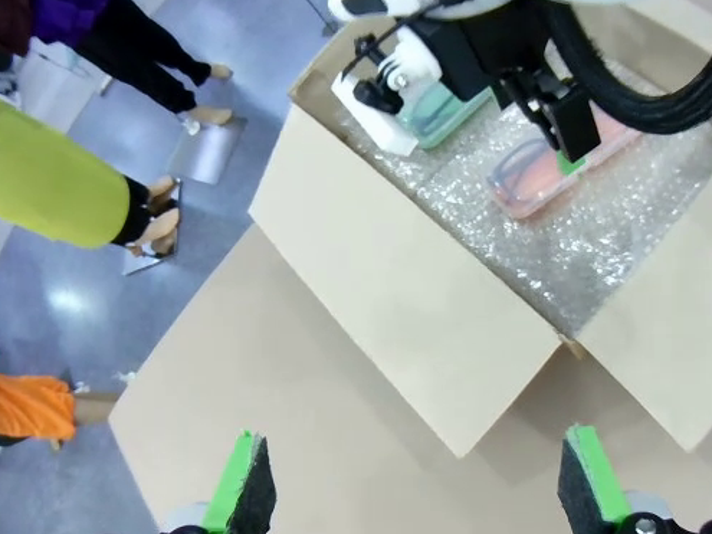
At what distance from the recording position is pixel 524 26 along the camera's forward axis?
282mm

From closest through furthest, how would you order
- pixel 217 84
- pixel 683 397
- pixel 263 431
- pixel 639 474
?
1. pixel 683 397
2. pixel 639 474
3. pixel 263 431
4. pixel 217 84

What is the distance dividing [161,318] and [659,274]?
194.2 centimetres

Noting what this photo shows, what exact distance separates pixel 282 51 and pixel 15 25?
1.170 metres

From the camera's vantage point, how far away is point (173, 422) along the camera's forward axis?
23.80 inches

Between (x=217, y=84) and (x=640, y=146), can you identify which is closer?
(x=640, y=146)

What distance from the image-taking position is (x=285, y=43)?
212.3 centimetres

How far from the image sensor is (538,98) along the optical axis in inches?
12.62

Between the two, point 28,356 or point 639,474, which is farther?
point 28,356

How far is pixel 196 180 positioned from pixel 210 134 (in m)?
0.216

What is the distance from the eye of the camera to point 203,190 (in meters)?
2.061

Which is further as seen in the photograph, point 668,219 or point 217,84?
point 217,84

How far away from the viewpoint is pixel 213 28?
2.471 m

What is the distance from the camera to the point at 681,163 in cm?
38.8

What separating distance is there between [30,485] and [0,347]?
1.008 m

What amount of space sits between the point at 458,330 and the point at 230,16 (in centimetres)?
255.8

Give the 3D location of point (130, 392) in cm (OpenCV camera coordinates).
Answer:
(-31.4, 16.7, 65.9)

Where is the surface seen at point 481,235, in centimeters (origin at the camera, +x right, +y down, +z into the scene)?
(11.2, -2.9, 45.9)

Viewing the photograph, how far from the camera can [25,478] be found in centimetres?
217.8

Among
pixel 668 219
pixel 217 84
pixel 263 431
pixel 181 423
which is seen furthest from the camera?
pixel 217 84

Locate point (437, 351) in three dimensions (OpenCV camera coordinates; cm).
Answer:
(6.2, 6.4, 38.9)

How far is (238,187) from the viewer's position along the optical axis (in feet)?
6.441

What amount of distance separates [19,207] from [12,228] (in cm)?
193.3
